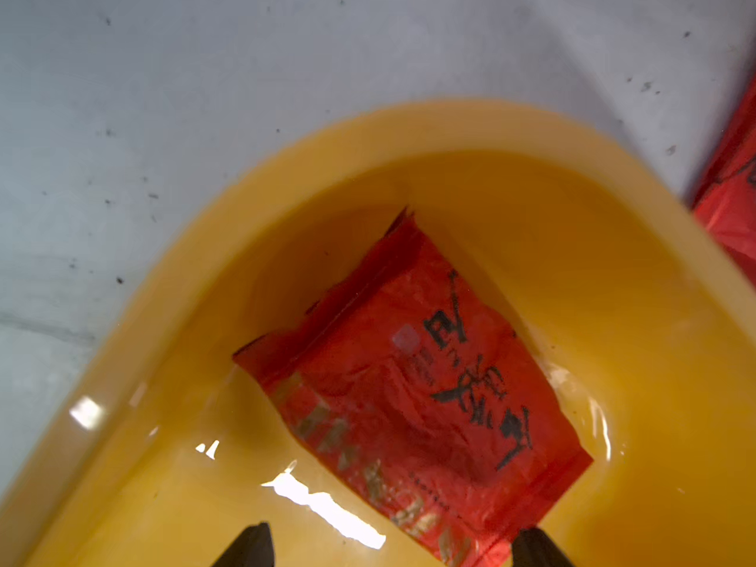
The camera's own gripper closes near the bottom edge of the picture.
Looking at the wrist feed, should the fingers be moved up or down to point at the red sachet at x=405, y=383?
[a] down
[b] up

[b]

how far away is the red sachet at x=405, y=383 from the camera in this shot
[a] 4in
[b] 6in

[a]

